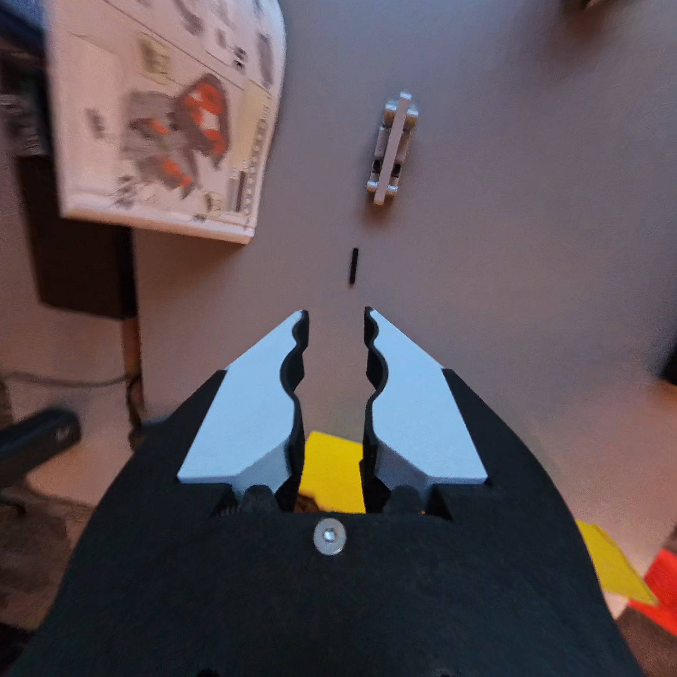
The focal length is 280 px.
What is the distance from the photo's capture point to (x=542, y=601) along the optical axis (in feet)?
0.140

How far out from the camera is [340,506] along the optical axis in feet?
0.695

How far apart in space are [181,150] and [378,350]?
0.199 metres

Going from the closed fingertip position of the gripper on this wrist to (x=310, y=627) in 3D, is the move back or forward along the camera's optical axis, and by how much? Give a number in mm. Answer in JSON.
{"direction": "back", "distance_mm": 112}

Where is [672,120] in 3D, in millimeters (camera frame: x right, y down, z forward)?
(237, -155, 202)

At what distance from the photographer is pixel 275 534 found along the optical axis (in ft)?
0.166

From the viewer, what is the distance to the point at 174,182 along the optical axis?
198 millimetres

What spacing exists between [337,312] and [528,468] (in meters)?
0.218

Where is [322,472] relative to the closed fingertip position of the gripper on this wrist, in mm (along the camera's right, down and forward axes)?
(-13, 130, 92)

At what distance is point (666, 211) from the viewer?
217mm

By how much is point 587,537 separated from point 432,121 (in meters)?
0.371

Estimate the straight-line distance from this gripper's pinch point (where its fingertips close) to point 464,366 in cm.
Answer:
17.4

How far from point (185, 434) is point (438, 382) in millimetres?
73

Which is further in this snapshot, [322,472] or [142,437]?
[142,437]

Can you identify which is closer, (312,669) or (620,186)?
(312,669)

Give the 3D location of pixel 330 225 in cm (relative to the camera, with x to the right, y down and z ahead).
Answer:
(-0.7, -9.9, 25.0)

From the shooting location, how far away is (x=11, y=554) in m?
1.583

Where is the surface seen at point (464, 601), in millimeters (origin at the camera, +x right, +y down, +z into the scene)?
(19, 40, 43)

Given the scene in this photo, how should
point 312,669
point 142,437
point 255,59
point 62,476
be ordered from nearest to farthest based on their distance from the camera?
point 312,669 → point 255,59 → point 142,437 → point 62,476

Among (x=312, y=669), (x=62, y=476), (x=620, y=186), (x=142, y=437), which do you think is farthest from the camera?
(x=62, y=476)

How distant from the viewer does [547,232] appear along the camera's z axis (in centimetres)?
23.1

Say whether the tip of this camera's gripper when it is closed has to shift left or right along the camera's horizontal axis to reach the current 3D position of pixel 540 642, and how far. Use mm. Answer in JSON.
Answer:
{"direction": "right", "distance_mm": 28}

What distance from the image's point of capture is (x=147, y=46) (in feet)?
0.502

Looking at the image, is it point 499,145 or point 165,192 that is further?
point 499,145

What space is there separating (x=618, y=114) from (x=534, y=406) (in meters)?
0.237

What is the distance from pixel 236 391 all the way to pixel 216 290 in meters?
0.222

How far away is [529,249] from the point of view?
236 millimetres
